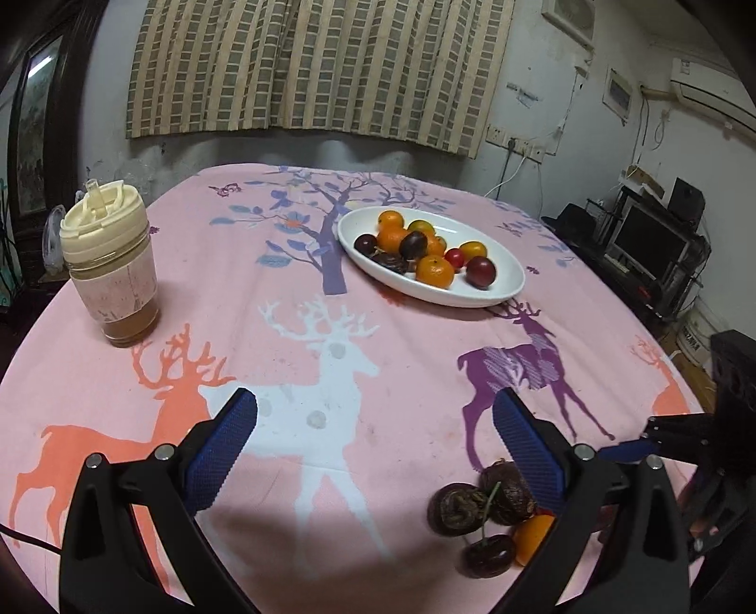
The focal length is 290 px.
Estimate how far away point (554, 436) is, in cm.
7.3
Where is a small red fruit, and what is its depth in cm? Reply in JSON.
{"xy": [481, 271], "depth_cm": 33.1}
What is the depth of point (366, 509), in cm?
13.9
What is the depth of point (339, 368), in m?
0.220
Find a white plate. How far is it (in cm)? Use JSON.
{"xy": [358, 222], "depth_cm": 40.1}
